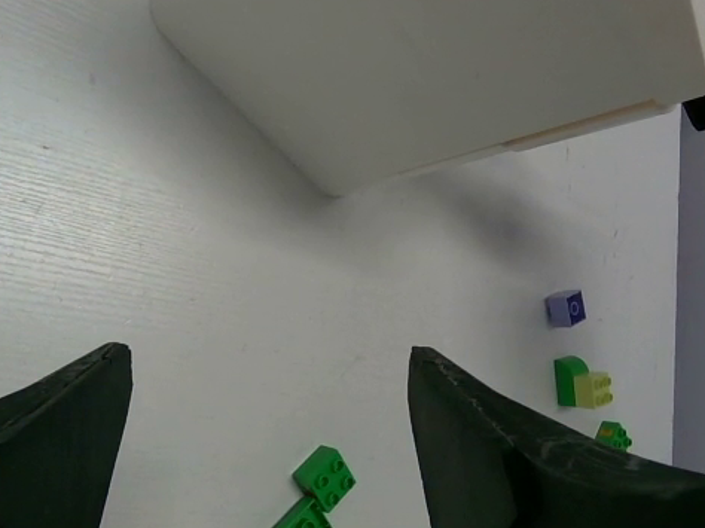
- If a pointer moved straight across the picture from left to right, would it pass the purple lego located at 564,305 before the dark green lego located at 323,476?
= no
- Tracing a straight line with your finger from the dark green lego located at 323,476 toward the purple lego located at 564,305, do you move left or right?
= right
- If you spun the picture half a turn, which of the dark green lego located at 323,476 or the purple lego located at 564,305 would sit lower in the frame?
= the purple lego
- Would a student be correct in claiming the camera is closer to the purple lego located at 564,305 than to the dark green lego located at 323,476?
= no
